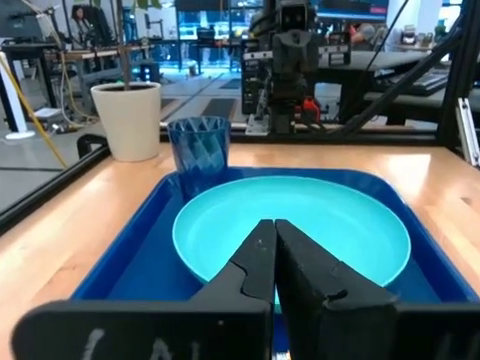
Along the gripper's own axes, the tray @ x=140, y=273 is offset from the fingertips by twelve centimetres left, fifteen centimetres down and nineteen centimetres forward.
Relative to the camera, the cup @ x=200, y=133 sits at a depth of forty-four centimetres.
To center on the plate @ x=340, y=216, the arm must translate right.
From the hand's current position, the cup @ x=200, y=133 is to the left.
